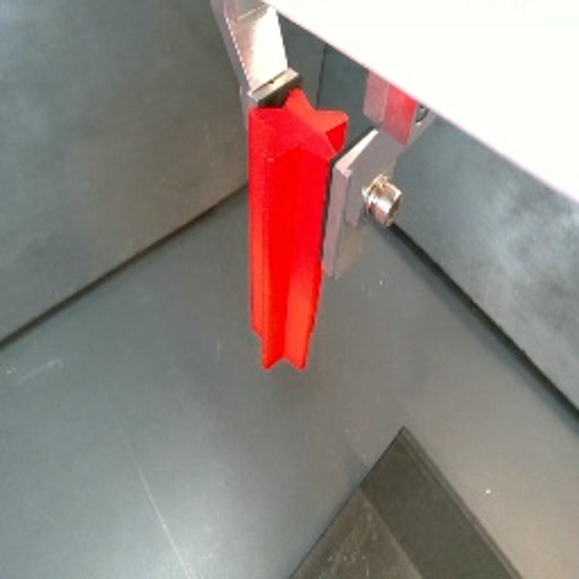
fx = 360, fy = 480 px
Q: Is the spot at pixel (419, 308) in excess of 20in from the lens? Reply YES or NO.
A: NO
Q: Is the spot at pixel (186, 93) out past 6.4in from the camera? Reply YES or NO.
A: YES
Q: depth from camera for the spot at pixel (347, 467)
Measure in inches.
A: It's about 9.0in away.
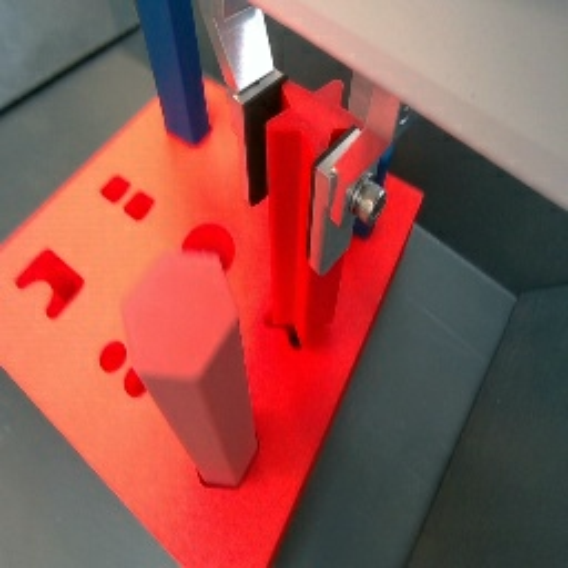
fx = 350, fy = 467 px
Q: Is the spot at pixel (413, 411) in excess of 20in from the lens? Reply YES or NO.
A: NO
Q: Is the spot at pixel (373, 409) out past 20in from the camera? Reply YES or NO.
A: NO
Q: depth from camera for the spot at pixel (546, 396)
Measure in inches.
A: It's about 7.9in away.
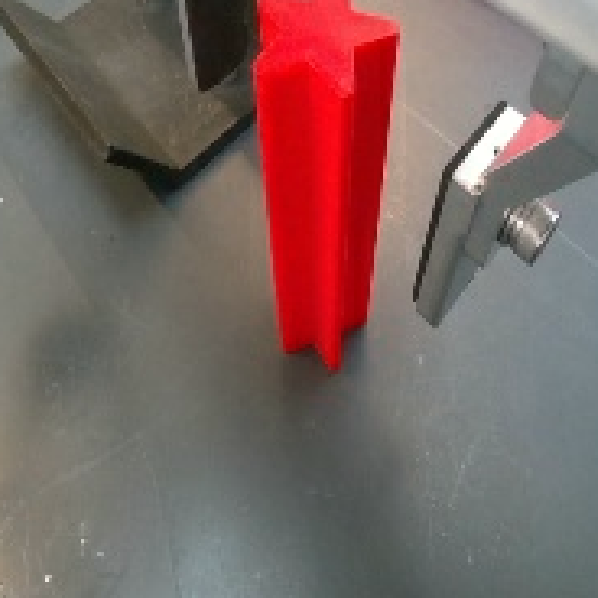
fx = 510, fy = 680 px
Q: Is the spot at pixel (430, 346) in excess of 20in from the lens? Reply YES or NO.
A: NO
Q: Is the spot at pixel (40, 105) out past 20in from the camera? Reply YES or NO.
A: NO
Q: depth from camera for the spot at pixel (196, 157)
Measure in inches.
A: It's about 9.0in away.
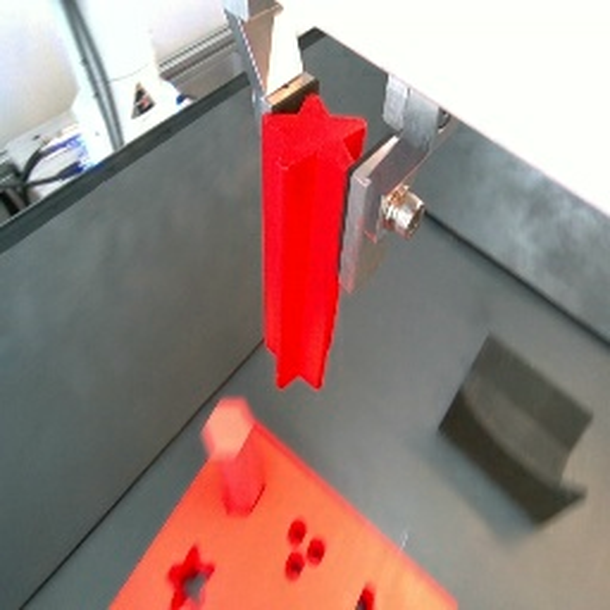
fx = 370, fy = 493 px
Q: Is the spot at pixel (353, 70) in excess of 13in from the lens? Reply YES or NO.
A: YES
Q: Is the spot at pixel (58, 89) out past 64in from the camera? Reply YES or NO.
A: NO
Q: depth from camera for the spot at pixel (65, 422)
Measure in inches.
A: It's about 13.9in away.
